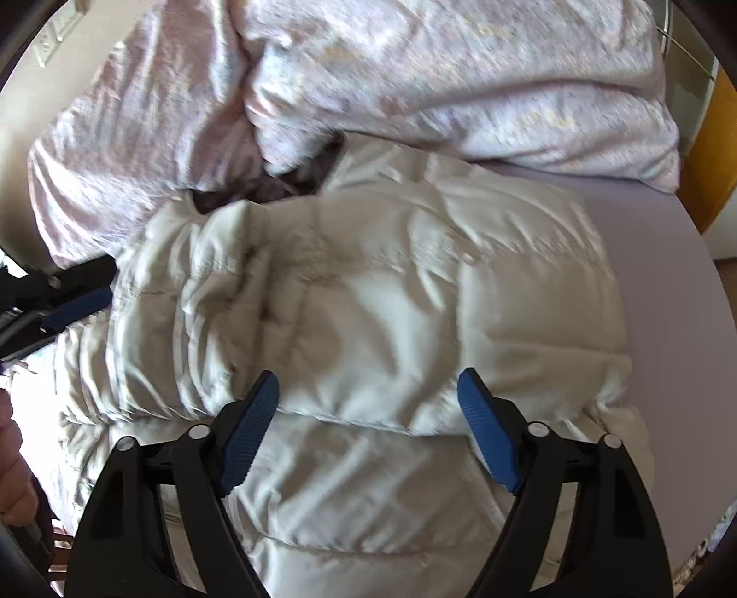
1. In the actual world, point column 257, row 102 is how far from point column 493, row 510?
[A] 0.384 m
[B] 0.266 m
[A]
2. How far back from the lens is point column 418, row 503?
[A] 0.194 m
[B] 0.110 m
[B]
3. For this image, is the camera closer to point column 169, row 325 or not, when compared with point column 482, row 481?
[A] Yes
[B] No
[B]
